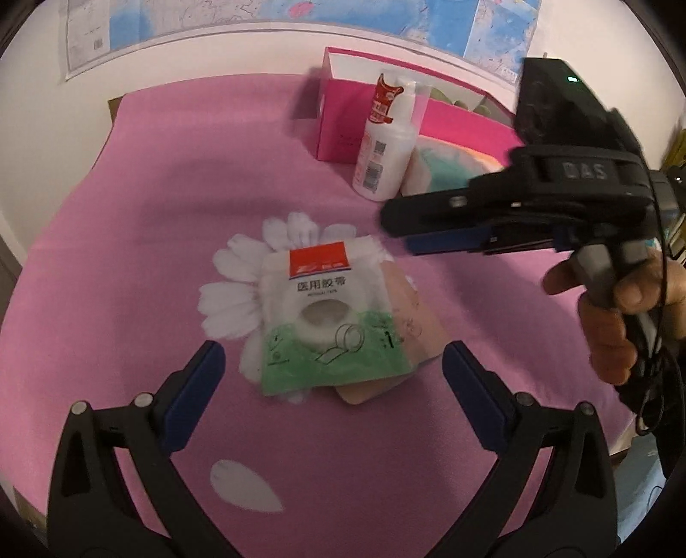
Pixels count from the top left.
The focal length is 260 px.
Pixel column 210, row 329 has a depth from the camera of 13.6 centimeters.
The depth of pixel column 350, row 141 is 24.3 centimeters.
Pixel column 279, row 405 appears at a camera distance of 11.7 centimeters.
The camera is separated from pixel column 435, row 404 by 12.7 centimeters.
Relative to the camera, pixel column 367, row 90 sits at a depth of 19.5 centimeters.
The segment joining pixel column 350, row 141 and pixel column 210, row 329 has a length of 21.5 centimeters.
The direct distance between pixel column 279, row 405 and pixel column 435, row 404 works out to 8.6 centimeters.
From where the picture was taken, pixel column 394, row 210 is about 11.4 centimeters away.
